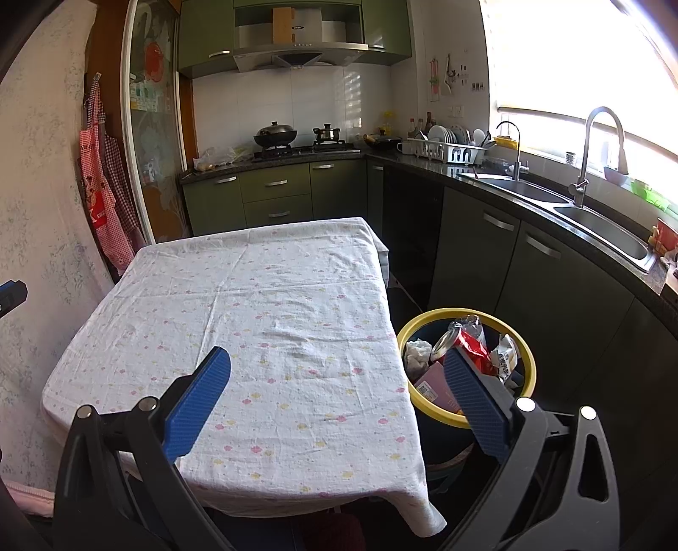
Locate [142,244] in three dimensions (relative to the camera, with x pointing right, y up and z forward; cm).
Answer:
(-97.0, 16.2, 103.2)

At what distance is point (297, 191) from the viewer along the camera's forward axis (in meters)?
1.653

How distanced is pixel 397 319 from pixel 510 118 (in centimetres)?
132.3

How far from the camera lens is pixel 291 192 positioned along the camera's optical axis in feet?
5.394

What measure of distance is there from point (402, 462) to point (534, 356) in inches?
26.30

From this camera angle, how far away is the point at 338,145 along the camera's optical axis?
1.754 metres

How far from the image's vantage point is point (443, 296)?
108.5 cm

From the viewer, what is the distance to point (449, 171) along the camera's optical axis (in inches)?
38.22

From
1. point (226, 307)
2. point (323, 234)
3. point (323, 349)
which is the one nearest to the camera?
point (323, 349)

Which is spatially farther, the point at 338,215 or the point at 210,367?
the point at 338,215

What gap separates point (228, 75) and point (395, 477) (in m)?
2.402

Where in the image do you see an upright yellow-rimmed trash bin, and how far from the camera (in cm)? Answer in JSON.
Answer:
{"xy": [523, 352], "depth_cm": 32.6}

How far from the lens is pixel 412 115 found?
1668 millimetres

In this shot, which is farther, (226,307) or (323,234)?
(323,234)

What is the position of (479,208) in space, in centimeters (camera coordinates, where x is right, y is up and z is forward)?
(47.6, 22.8, 75.0)

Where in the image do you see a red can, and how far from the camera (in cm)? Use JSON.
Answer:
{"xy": [451, 339], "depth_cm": 33.6}

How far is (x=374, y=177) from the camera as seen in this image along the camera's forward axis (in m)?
1.582

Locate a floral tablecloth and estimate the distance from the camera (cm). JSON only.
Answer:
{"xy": [263, 322], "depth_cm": 35.9}

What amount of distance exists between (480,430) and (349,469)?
0.170 meters

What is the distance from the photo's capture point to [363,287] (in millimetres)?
422
